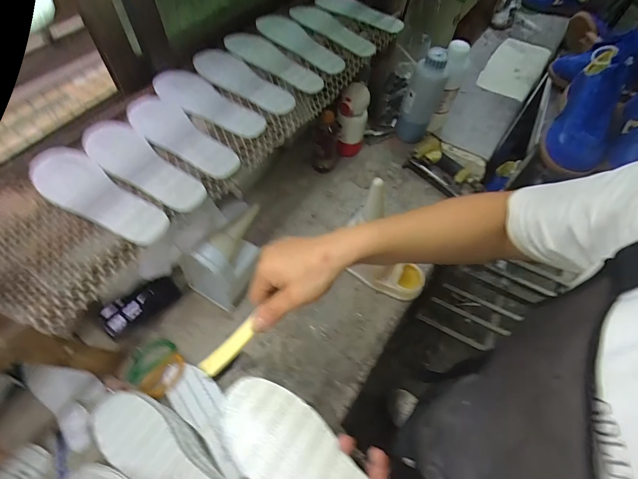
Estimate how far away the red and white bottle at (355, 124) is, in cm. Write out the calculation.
Edge pixels: (356, 81), (347, 157)
Real size ≈ 19.9 cm
Size in pixels = √((356 − 347)² + (157 − 81)²) = 77 px
Focal length ≈ 340 px
Distance = focal length × real size ÷ size in pixels = 340 × 19.9 ÷ 77 = 87.9 cm
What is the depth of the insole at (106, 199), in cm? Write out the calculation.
Edge pixels: (37, 155), (154, 241)
Real size ≈ 20.6 cm
Size in pixels = √((154 − 37)² + (241 − 155)²) = 145 px
Distance = focal length × real size ÷ size in pixels = 340 × 20.6 ÷ 145 = 48.3 cm
